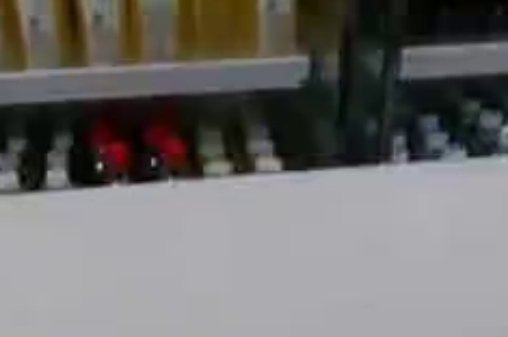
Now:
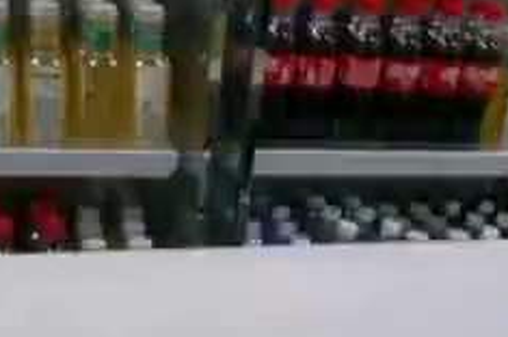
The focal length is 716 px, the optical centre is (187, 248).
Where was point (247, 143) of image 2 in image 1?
[391, 42]
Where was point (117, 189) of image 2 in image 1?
[241, 105]
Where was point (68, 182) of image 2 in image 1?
[186, 101]
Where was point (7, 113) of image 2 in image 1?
[116, 27]
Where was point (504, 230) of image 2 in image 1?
out of view
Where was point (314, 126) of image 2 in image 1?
[471, 15]
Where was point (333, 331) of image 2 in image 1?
out of view
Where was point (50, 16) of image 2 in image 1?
out of view
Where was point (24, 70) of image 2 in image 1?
out of view
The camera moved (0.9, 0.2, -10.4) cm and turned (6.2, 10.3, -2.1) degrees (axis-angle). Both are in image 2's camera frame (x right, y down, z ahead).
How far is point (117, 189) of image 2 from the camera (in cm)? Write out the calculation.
Same point in image 1: (241, 105)
Lens distortion: small
With the camera's turn undone = (241, 105) rotated by (-6.2, -10.3, 2.1) degrees = (116, 184)
Shift in y = 184 - 189 = -5 px, too small to triangulate
Depth ≈ 123.6 cm
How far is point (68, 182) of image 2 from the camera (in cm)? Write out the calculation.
Same point in image 1: (186, 101)
Lens distortion: small
With the camera's turn undone = (186, 101) rotated by (-6.2, -10.3, 2.1) degrees = (61, 176)
Shift in x = 61 - 68 = -7 px, too small to triangulate
Depth ≈ 119.8 cm
